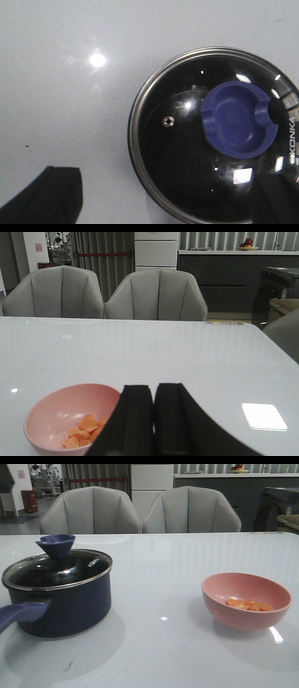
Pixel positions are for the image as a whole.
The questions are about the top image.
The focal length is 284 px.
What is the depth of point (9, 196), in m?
0.317
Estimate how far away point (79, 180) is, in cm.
10.3
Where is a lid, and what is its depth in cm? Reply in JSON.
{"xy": [221, 134], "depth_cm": 21.7}
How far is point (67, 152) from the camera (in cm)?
33.5
